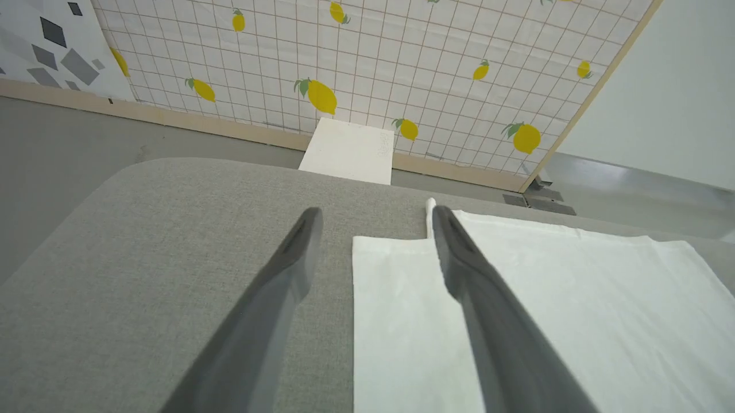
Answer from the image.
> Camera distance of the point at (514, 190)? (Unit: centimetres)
Roughly 95.1 centimetres.
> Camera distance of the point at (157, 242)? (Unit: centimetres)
Roughly 25.7 centimetres.
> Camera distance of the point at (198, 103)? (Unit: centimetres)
Roughly 84.8 centimetres.
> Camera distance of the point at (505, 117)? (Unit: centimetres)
Roughly 77.3 centimetres.
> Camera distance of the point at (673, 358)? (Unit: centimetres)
Roughly 23.5 centimetres.
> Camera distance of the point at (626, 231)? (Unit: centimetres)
Roughly 36.4 centimetres.
